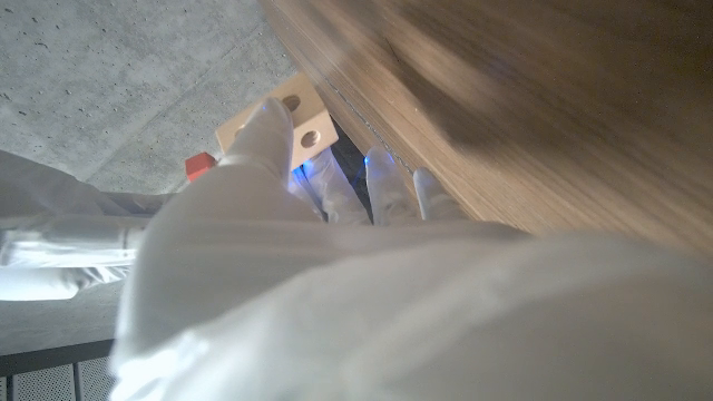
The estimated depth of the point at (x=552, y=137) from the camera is 11.1 cm.
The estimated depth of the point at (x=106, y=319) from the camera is 113.5 cm.
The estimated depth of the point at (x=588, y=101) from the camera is 8.8 cm.
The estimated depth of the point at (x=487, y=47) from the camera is 11.1 cm.
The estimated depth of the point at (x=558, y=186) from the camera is 12.6 cm.
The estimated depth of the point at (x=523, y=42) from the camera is 9.6 cm.
